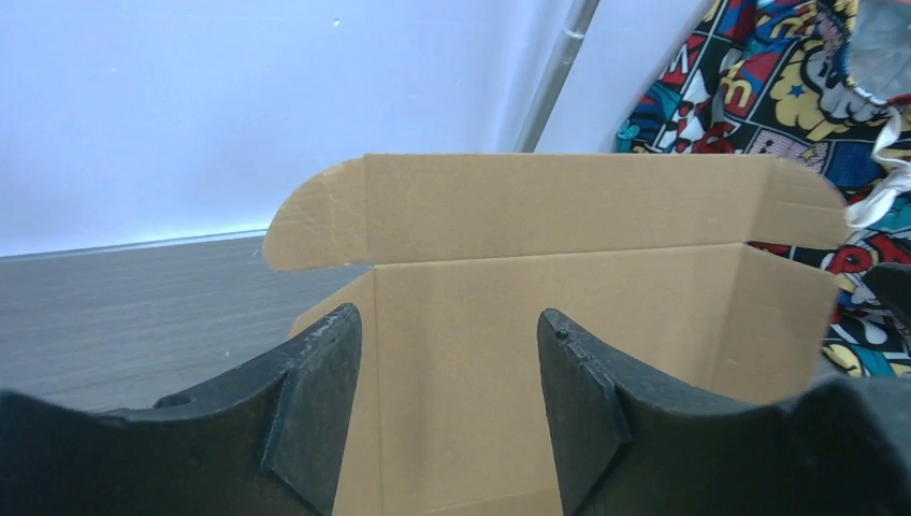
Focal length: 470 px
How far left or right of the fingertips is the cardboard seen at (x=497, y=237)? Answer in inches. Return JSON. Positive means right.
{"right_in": 1.0}
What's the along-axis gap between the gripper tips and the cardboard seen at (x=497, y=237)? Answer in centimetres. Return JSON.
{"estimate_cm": 8.9}
